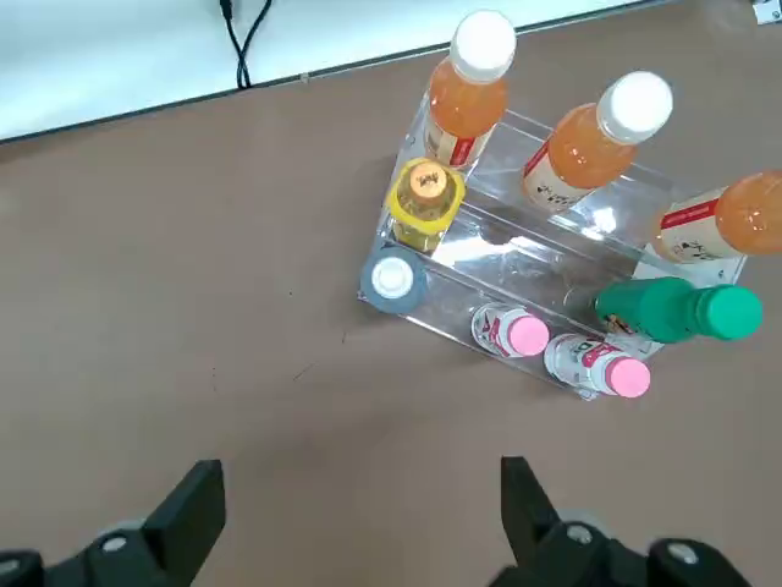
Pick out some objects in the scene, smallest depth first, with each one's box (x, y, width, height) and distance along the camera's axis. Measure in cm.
- orange bottle: [522, 71, 150, 142]; 32.6 cm
- orange bottle: [425, 11, 91, 157]; 32.7 cm
- orange bottle: [652, 170, 130, 93]; 35.4 cm
- yellow bottle: [386, 158, 80, 95]; 36.5 cm
- green bottle: [595, 276, 167, 68]; 43.7 cm
- blue bottle: [360, 246, 66, 68]; 45.5 cm
- pink-capped bottle: [472, 302, 78, 56]; 49.3 cm
- pink-capped bottle: [544, 334, 106, 65]; 50.4 cm
- clear plastic tray: [392, 99, 353, 261]; 58.7 cm

